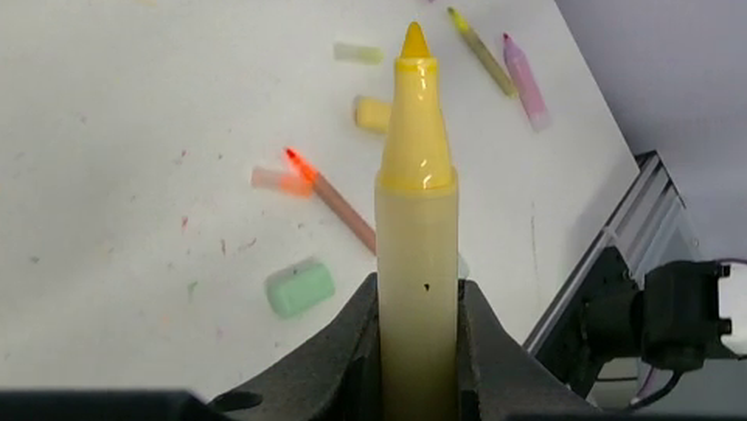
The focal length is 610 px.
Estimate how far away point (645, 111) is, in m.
0.76
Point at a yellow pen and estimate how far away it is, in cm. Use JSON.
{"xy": [415, 182], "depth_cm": 9.9}
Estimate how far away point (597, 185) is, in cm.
68.2
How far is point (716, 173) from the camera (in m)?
0.76
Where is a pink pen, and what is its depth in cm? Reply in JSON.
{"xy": [514, 59], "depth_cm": 60.7}
